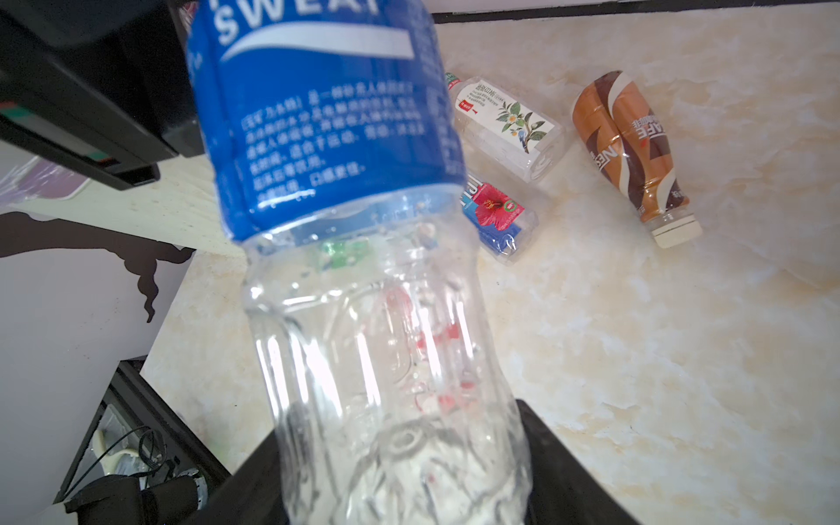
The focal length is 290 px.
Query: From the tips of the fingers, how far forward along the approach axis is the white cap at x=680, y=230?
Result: 17.5 cm.
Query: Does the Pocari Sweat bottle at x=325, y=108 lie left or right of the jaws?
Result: Left.
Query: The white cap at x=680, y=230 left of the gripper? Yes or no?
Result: No.
